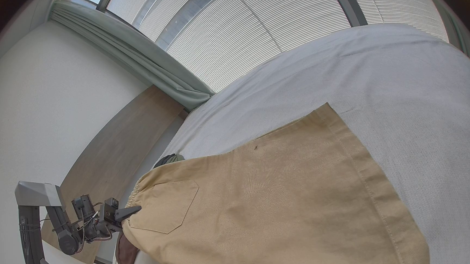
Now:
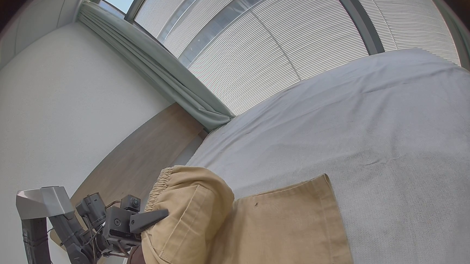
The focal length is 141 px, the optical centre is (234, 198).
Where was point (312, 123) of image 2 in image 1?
[287, 86]
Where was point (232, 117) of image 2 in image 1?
[213, 94]
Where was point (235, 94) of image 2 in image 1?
[214, 71]
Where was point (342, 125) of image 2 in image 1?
[317, 84]
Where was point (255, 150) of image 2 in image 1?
[231, 119]
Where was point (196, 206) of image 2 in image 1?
moved
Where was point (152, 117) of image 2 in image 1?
[129, 102]
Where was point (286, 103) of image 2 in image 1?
[264, 74]
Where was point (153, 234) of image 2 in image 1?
moved
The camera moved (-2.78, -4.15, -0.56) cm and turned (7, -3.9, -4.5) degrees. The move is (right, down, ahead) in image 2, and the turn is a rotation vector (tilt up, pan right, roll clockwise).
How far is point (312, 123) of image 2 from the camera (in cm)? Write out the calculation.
Match in image 1: (287, 86)
Lens distortion: too large to triangulate
Estimated depth ≈ 33.2 cm
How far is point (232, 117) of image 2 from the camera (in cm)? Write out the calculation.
Match in image 1: (213, 94)
Lens distortion: too large to triangulate
Estimated depth ≈ 118.5 cm
